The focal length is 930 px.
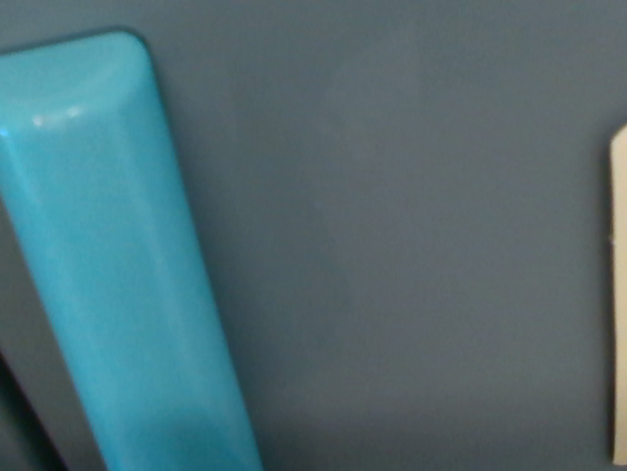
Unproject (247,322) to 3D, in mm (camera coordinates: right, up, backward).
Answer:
(-9, -12, -133)

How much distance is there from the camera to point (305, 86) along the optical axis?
0.113 metres

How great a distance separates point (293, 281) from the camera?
0.428 feet

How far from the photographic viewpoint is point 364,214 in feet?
0.411

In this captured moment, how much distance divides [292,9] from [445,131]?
0.086ft

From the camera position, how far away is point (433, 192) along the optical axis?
0.410 ft

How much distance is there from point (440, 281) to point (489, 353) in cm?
1.8

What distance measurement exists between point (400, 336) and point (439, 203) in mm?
24

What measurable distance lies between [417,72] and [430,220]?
0.023m

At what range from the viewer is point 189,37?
4.20 inches

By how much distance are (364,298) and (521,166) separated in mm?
29

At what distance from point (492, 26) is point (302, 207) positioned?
3.3 cm

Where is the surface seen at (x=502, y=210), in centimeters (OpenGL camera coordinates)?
(2.6, 0.3, -12.8)

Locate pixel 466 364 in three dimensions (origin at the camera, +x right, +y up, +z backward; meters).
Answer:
(0.024, -0.020, -0.145)

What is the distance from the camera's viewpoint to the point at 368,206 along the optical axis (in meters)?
0.125

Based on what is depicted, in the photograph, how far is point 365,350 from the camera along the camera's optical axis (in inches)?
5.52

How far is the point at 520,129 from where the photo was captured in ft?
0.397

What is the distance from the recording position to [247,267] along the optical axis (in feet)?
0.419
